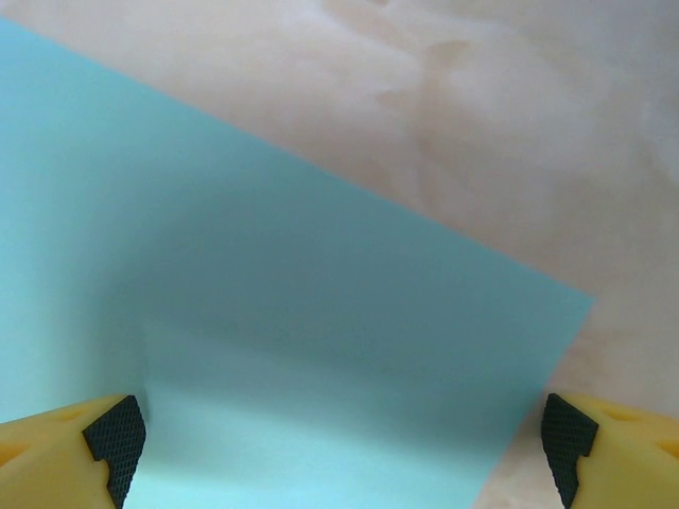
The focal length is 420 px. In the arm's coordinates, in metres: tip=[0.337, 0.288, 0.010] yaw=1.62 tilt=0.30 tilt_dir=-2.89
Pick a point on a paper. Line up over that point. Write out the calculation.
Paper: at (329, 350)
Going straight down, the gripper lands at: (342, 412)
Gap right in the picture ≈ -0.003 m
Gap up in the picture ≈ 0.015 m
Picture right, in the arm's axes = (cos(yaw), sin(yaw)) = (cos(1.62), sin(1.62)) = (-0.049, 0.999)
Picture up, in the arm's axes = (-sin(yaw), cos(yaw)) = (-0.999, -0.049)
Move = gap right × picture right + gap up × picture up = -0.003 × (-0.049, 0.999) + 0.015 × (-0.999, -0.049) = (-0.015, -0.004) m
Target = tip + move = (0.337, 0.288) + (-0.015, -0.004) = (0.322, 0.284) m
Distance to move = √((-0.015)² + (-0.004)²) = 0.016 m
Lined up to begin with (within 0.02 m)? 0.016 < 0.02, so yes
